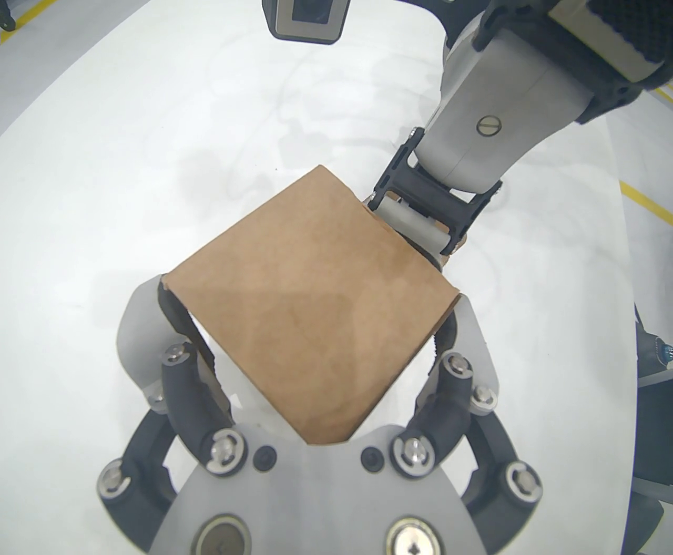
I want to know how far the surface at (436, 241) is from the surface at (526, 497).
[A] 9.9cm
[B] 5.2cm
[A]
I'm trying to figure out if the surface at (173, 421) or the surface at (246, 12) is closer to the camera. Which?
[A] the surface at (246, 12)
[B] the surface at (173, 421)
[B]
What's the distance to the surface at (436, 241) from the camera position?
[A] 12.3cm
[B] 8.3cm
[A]
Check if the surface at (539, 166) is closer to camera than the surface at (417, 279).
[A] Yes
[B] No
[B]
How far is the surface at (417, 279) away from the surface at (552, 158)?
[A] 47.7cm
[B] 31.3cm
[B]
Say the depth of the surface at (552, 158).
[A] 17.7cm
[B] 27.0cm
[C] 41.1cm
[B]
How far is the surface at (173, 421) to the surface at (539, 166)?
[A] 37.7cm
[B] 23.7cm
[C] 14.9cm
[A]
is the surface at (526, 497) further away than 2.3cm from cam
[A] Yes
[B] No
[A]
